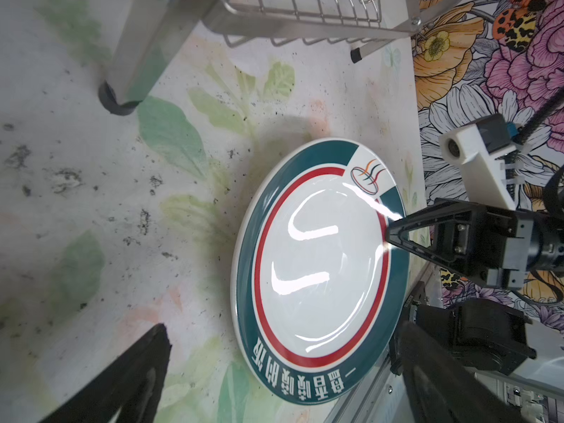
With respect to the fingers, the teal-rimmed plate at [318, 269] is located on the right.
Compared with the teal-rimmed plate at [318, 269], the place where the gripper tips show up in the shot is lower.
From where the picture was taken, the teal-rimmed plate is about 21.7 cm away.
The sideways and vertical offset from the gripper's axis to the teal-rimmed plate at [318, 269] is 2.8 cm right and 6.0 cm down.
